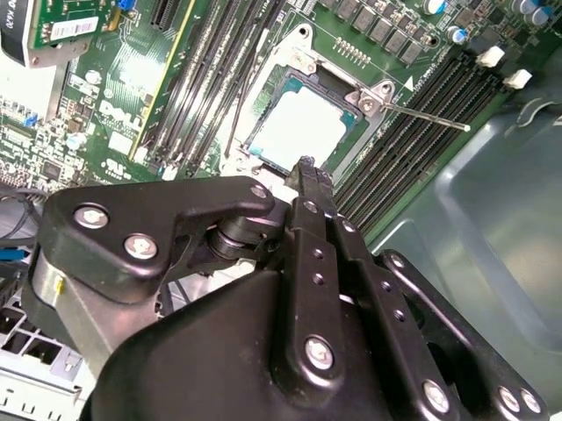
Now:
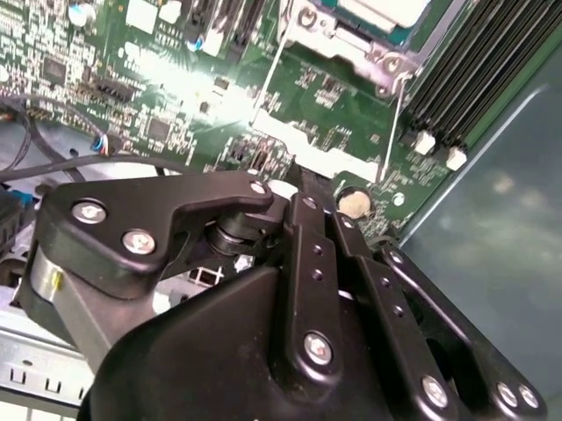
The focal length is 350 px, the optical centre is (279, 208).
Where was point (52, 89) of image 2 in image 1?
[48, 182]
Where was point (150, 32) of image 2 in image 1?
[126, 153]
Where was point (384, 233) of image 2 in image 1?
hidden
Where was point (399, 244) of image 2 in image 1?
hidden
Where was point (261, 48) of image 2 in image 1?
[208, 172]
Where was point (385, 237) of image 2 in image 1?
hidden
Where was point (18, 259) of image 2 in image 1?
[10, 308]
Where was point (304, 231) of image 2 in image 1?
on the gripper
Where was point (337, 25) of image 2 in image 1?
[262, 166]
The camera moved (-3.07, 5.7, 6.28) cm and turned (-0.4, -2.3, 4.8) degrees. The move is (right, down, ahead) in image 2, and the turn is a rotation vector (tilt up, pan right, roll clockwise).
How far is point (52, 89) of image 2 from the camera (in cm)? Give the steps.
Same point in image 1: (48, 182)
Lens distortion: small
Without the rotation = (48, 182) rotated by (0.4, 2.3, -4.8) degrees = (66, 199)
Parallax in y = 199 - 89 = 110 px
Pixels from centre = 199 - 208 = -9 px
Depth = (focal length * move down - pixels from centre * move ahead) / parallax = (350 * 5.7 - (-9) * 6.28) / 110 = (1995 - (-56.52)) / 110 = 2051.52 / 110 = 18.7 cm
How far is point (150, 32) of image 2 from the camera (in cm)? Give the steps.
Same point in image 1: (126, 153)
Lens distortion: small
Without the rotation = (126, 153) rotated by (0.4, 2.3, -4.8) degrees = (138, 164)
Parallax in y = 164 - 32 = 132 px
Pixels from centre = 164 - 208 = -44 px
Depth = (focal length * move down - pixels from centre * move ahead) / parallax = (350 * 5.7 - (-44) * 6.28) / 132 = (1995 - (-276.32)) / 132 = 2271.32 / 132 = 17.2 cm
